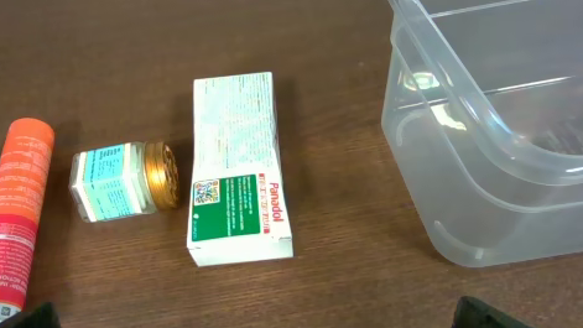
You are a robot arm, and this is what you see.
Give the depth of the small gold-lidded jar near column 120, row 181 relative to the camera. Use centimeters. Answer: Approx. 20.6 centimeters.
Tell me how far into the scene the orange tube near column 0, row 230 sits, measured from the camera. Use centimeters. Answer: Approx. 19.7 centimeters.
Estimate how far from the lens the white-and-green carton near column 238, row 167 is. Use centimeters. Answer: Approx. 21.3 centimeters.
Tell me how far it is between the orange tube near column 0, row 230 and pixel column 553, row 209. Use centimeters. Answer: Approx. 26.1 centimeters.
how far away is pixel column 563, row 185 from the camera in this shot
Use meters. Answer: Approx. 0.149 meters.
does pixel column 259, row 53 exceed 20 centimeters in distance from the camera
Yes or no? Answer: Yes.
